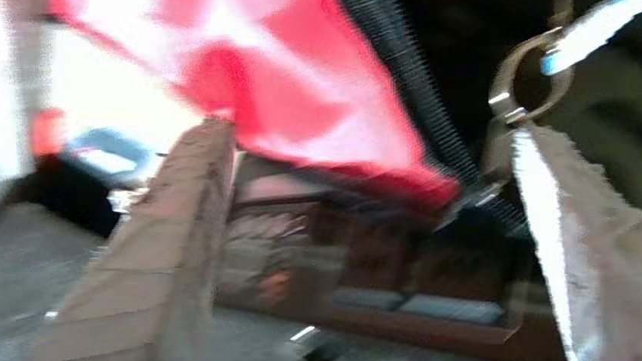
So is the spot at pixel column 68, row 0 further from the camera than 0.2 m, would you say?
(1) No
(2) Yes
(2) Yes

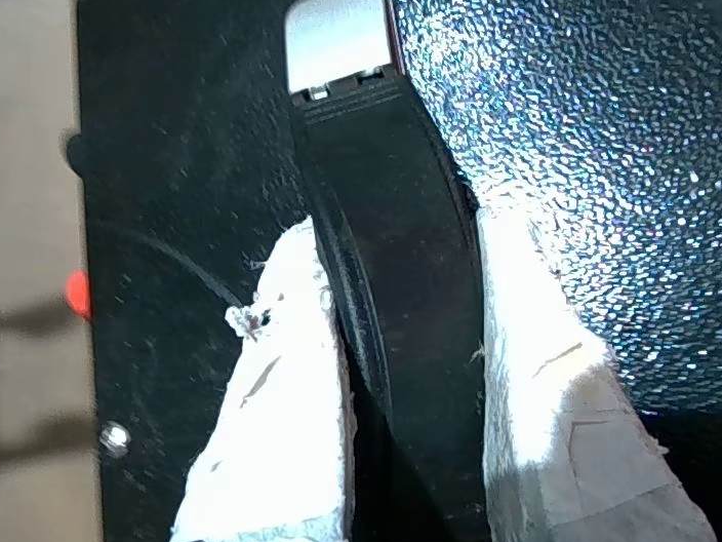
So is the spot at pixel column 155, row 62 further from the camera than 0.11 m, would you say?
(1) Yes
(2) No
(1) Yes

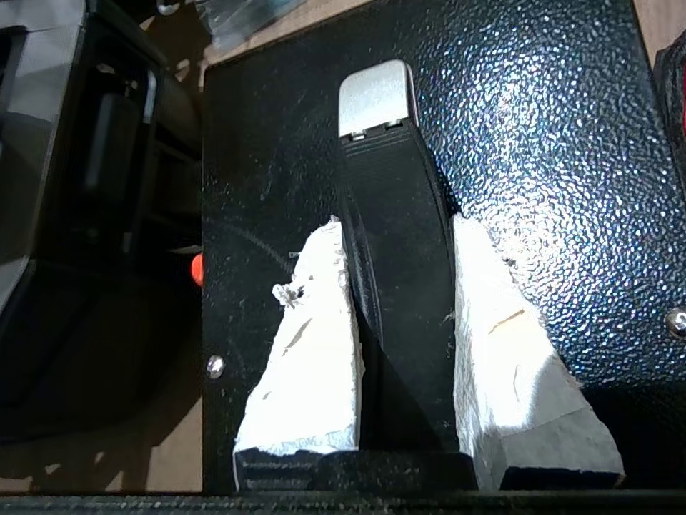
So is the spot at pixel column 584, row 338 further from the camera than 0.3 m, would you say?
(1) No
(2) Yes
(1) No

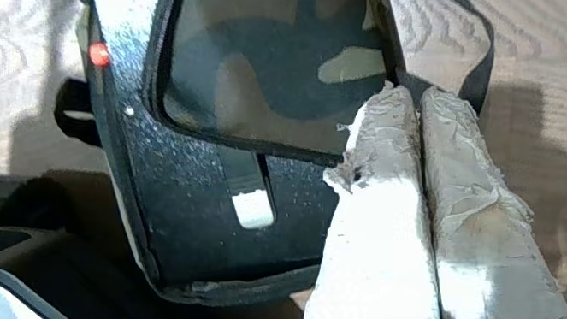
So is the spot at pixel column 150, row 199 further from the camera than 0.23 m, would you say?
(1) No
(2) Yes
(2) Yes

